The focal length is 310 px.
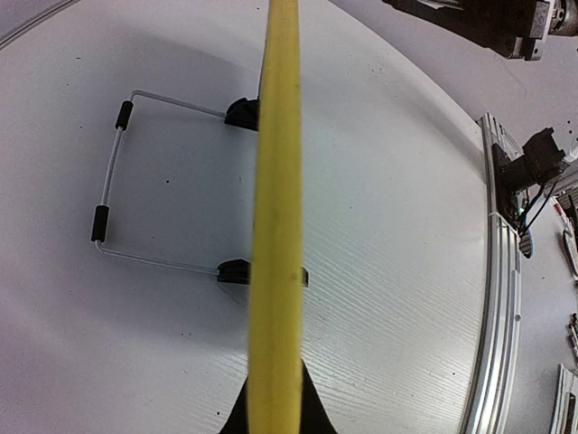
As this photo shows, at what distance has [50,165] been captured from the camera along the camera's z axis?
21.2 centimetres

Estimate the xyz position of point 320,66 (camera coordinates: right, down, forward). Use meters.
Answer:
(0.055, -0.207, 0.404)

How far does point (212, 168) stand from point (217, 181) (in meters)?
0.014

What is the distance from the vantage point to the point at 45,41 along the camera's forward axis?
0.247 metres

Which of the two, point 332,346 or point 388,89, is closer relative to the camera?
point 332,346

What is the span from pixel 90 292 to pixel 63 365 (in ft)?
0.201

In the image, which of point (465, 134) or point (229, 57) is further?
point (465, 134)

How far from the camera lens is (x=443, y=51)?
20.72 inches

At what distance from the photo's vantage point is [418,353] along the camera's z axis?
289 millimetres

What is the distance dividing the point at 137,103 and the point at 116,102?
22 mm

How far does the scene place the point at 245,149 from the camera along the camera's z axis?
29.7 cm

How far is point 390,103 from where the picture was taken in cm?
44.1

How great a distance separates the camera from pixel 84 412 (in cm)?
15.7

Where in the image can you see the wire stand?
[100, 223]

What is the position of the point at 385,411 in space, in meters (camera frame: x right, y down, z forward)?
(0.102, 0.198, 0.248)

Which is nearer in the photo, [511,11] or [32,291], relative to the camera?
[511,11]

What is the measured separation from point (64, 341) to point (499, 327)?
51.3 centimetres

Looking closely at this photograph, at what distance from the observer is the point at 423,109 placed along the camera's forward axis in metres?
0.482
